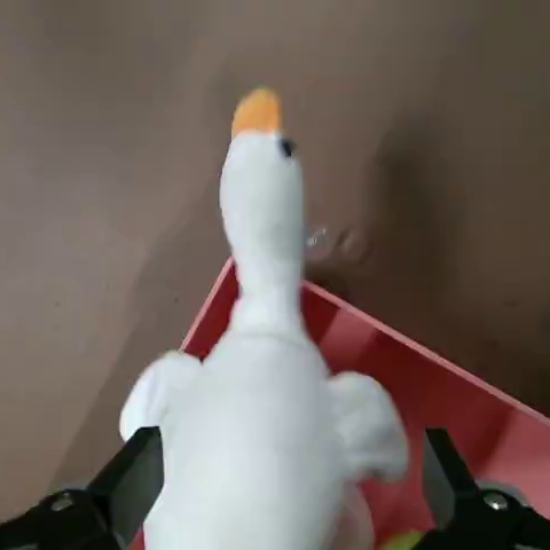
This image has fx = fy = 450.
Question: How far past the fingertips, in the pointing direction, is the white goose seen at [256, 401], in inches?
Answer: 1.6

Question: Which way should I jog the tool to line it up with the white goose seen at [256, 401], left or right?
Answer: left

